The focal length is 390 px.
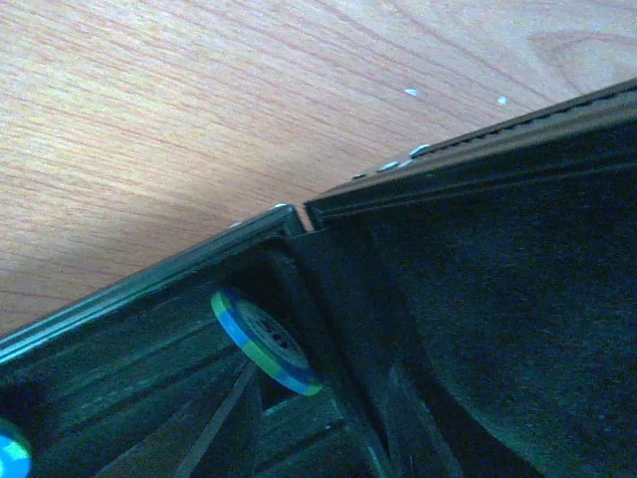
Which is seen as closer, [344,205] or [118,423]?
[344,205]

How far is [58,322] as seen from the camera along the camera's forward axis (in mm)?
98

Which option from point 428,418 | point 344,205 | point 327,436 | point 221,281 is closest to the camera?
point 428,418

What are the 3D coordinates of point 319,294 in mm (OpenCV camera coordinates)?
(0, 14, 100)

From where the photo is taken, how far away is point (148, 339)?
0.400ft

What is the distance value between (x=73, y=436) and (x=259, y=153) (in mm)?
108

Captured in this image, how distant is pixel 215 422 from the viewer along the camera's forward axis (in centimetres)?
6.2

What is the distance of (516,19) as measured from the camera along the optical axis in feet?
0.463

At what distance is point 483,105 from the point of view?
0.143m

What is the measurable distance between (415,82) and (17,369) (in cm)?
15.5

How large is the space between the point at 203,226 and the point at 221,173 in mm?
18

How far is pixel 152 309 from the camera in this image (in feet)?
0.391

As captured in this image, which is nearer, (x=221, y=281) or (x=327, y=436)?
(x=221, y=281)

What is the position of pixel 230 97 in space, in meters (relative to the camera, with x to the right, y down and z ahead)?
(-0.029, -0.046, 0.126)

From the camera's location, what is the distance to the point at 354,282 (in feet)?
0.317

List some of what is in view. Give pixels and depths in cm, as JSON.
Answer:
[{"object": "blue-green chip", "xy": [264, 344], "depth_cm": 10.6}]

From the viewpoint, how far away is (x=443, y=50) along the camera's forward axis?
0.451 feet

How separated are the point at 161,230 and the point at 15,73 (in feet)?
0.200
